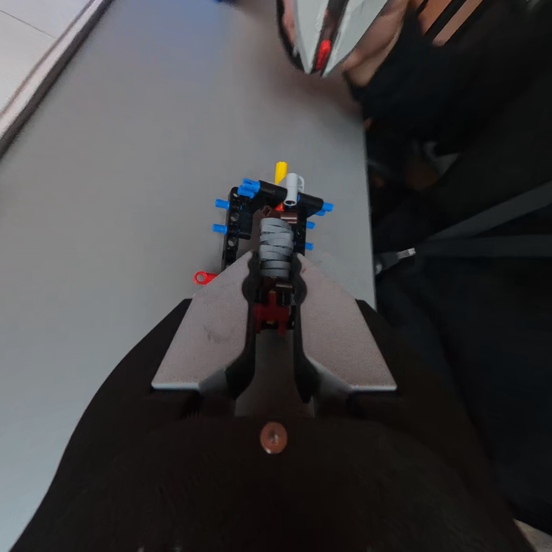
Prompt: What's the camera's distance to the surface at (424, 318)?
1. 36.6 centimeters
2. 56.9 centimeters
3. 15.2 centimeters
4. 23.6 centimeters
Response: 4

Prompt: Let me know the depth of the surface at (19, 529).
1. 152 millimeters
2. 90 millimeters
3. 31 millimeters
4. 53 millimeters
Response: 2

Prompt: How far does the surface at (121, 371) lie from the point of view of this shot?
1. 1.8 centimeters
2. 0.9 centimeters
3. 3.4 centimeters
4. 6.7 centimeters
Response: 4

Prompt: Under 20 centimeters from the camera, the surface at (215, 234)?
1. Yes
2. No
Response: 1

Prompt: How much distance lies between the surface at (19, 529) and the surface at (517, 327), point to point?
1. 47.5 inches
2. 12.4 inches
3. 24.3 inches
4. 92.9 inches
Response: 2

